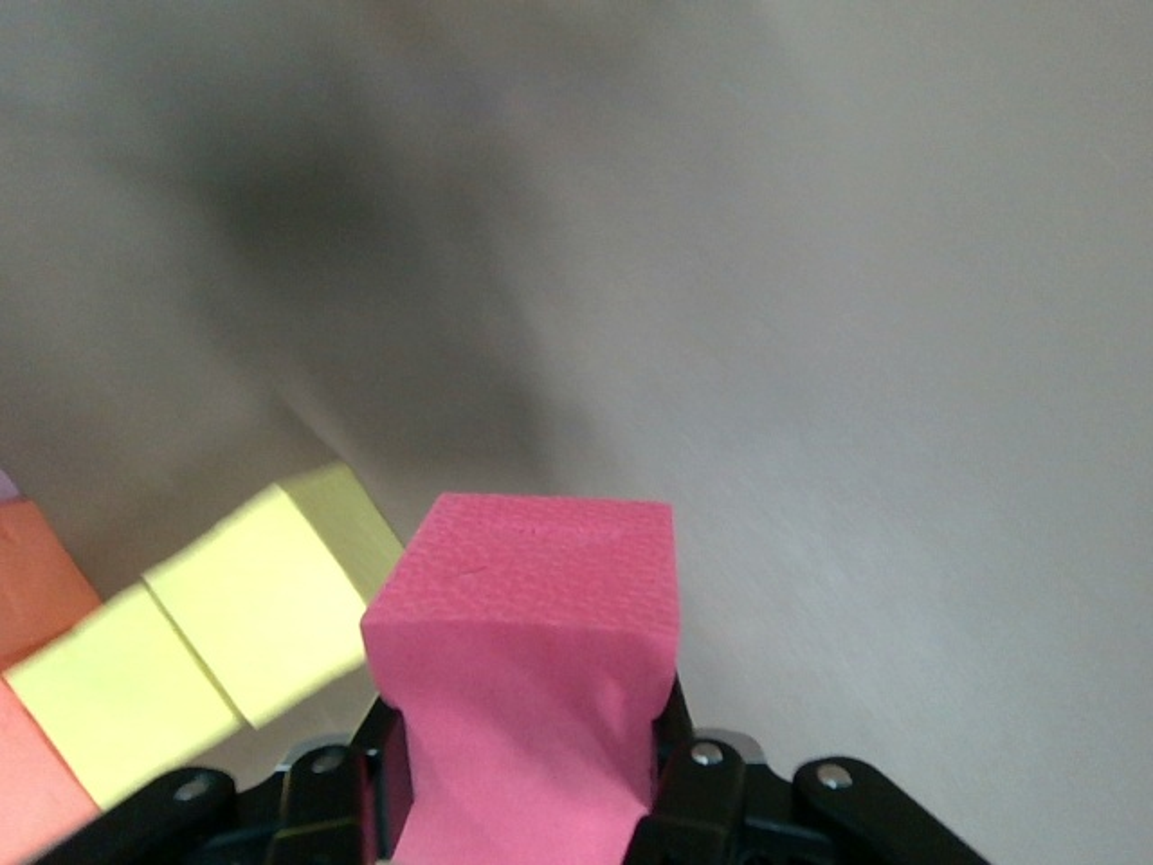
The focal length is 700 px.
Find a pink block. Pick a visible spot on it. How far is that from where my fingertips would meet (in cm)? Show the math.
Where the fingertips would meet: at (535, 689), depth ≈ 16.4 cm
Pink block: at (523, 626), depth ≈ 12.3 cm
Ahead = object depth - fingertip depth = 12.3 - 16.4 = -4.1 cm
Right of the fingertips ≈ 0.1 cm
Down from the fingertips ≈ -2.6 cm
Distance = √(ahead² + right² + down²) = √((-4.1)² + 0.1² + (-2.6)²) = 4.9 cm
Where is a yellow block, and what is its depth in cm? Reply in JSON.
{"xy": [118, 692], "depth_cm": 23.3}
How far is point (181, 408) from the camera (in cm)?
29.0
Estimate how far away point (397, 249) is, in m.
0.279
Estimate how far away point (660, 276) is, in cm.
27.5
